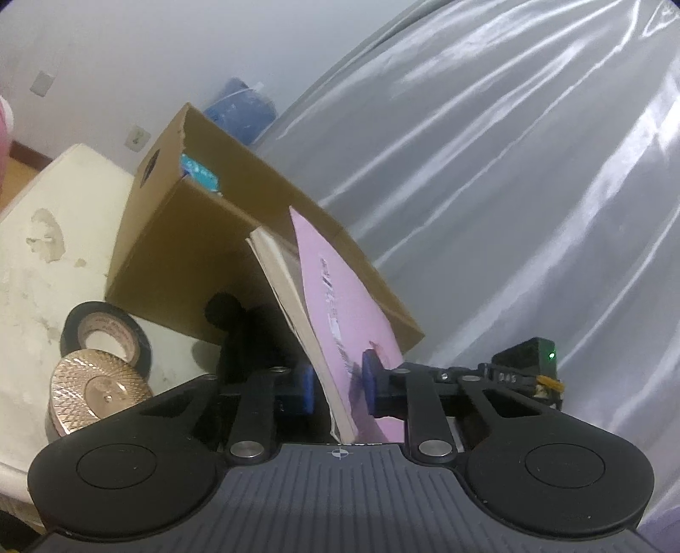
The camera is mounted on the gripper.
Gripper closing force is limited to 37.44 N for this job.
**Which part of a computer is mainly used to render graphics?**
The graphics card (GPU)

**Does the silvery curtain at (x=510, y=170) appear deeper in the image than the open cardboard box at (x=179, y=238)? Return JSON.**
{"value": true}

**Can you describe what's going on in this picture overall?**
A gripper is holding a thin book or booklet upright between its jaws, above a worn, pale tabletop. An open cardboard box stands behind it, with a roll of tape and a round, textured metallic object nearby. A shiny grey sheet hangs in the background beside a plain wall.

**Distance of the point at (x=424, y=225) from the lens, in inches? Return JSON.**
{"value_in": 25.6}

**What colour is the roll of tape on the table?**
The roll of tape is black.

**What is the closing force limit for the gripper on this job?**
The closing force limit is 37.44 N.

